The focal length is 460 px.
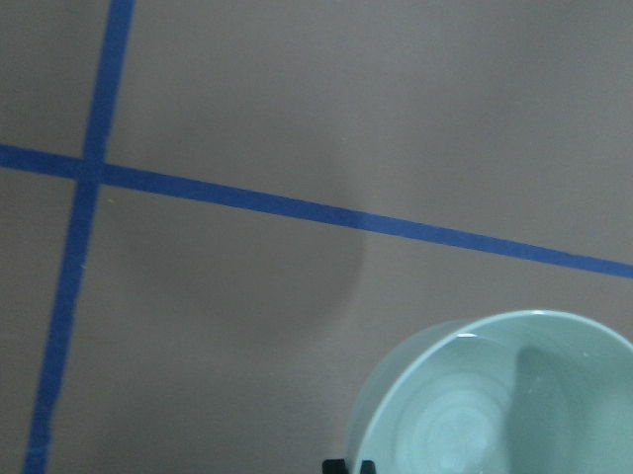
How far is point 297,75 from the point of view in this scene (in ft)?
0.785

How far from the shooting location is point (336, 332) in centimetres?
26.8

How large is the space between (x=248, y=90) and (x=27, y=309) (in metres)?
0.149

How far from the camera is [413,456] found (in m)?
0.200

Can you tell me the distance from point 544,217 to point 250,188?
0.198 meters

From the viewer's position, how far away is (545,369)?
19.9 centimetres

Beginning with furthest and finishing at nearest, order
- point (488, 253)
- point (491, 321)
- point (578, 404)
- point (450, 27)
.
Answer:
point (488, 253)
point (450, 27)
point (578, 404)
point (491, 321)

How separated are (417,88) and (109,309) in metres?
0.204

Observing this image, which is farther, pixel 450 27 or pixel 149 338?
pixel 450 27

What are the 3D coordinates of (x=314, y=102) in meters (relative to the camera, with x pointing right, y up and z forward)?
(-0.001, 0.073, 0.244)

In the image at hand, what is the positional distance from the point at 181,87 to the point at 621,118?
0.293 metres

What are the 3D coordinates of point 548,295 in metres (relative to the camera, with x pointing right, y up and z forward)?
(0.160, -0.039, 0.317)

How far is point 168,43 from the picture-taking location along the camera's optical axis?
8.55 inches

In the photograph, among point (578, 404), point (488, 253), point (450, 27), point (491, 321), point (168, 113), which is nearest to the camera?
point (491, 321)

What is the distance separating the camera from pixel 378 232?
26.8 centimetres

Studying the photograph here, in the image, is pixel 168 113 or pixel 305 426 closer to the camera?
pixel 168 113

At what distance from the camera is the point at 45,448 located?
0.731ft

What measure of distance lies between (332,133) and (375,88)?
0.036 m

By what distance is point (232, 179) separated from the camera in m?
0.236

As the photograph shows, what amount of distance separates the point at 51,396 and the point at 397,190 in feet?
0.686

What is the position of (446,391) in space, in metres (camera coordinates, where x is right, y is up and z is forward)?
(0.057, -0.067, 0.202)

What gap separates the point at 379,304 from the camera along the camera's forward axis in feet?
0.900
